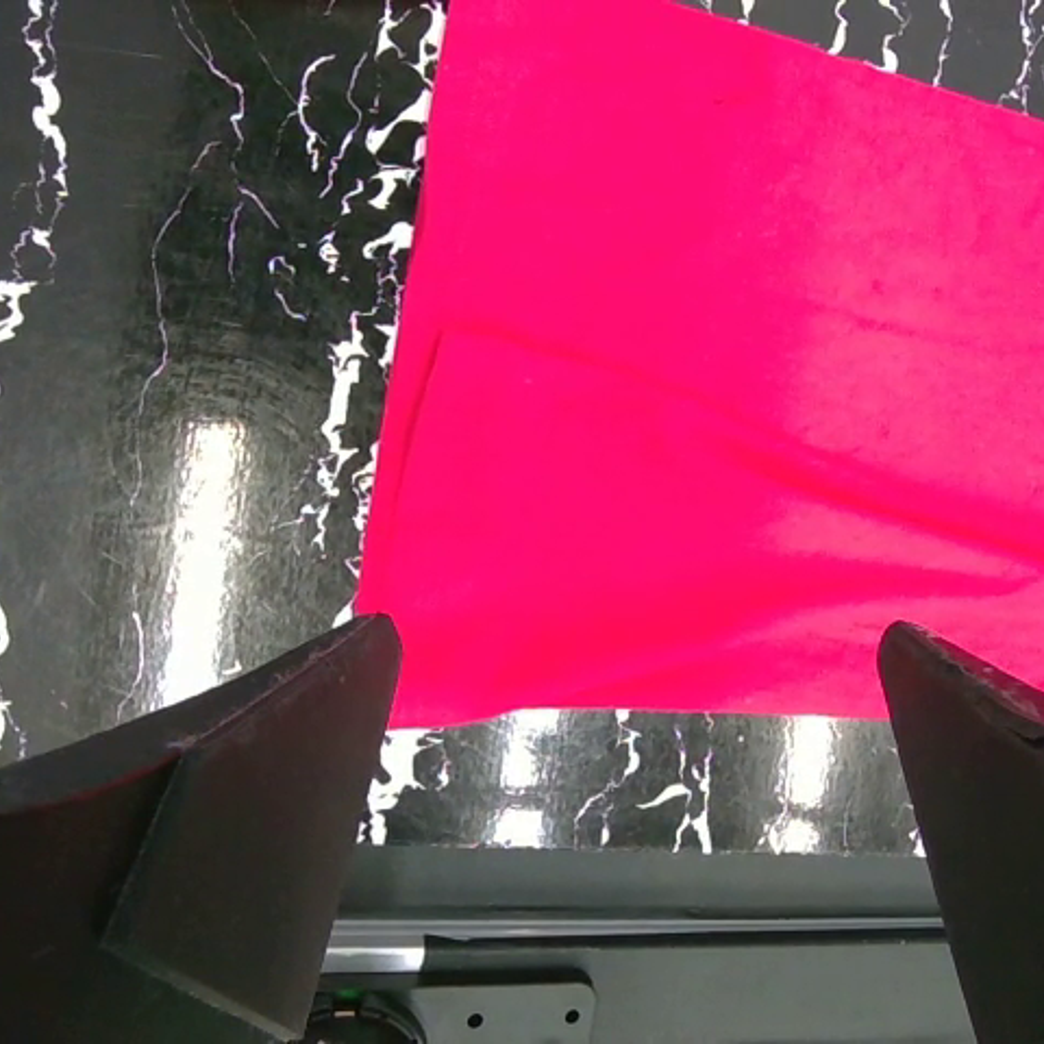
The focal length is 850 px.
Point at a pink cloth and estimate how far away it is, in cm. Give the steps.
Position in the image: (803, 349)
Endpoints: (849, 715), (860, 65)
Size in the image = √((860 - 849)² + (715 - 65)²) = 650 px
Real size ≈ 27.9 cm
Distance from the camera = focal length · real size / size in the image = 850 · 27.9 / 650 = 36.5 cm
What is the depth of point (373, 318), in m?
0.306
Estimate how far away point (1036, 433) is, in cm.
39.9
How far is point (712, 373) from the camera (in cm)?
34.5
